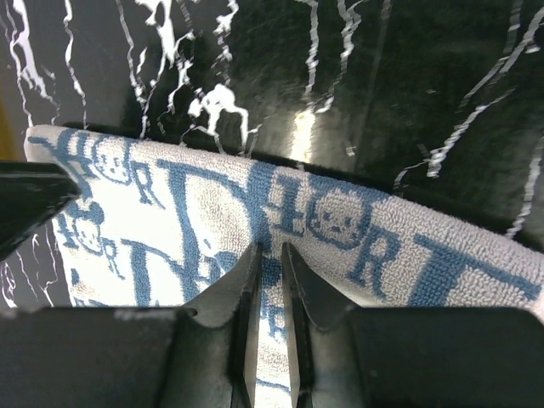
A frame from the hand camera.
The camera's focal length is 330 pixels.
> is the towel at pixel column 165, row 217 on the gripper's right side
nope
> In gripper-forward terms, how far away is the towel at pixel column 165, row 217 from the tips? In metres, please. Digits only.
0.022
